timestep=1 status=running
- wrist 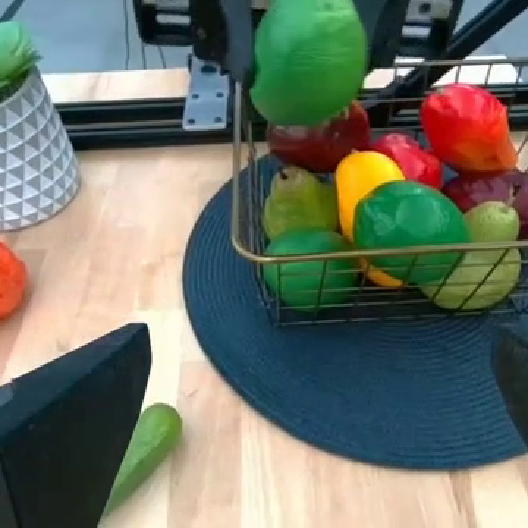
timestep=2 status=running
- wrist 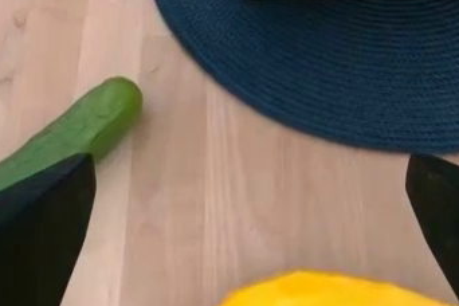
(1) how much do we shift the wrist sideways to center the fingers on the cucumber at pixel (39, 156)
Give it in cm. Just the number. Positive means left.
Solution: +10.9
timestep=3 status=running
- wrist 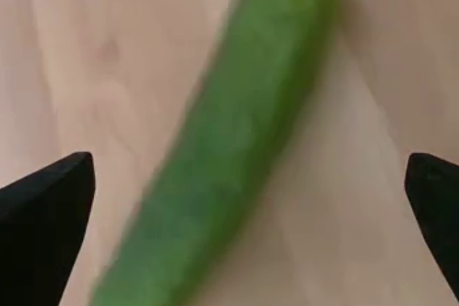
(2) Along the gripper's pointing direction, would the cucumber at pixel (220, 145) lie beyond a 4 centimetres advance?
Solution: no
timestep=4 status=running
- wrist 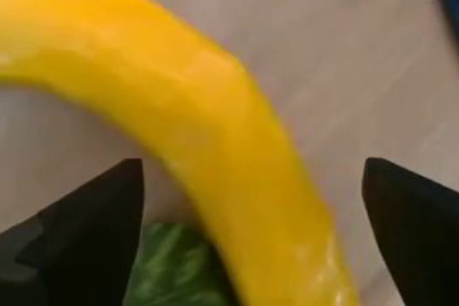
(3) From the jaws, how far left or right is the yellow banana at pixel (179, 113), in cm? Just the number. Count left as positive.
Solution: +1.7
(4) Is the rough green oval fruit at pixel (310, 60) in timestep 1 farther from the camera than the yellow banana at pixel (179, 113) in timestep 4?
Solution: yes
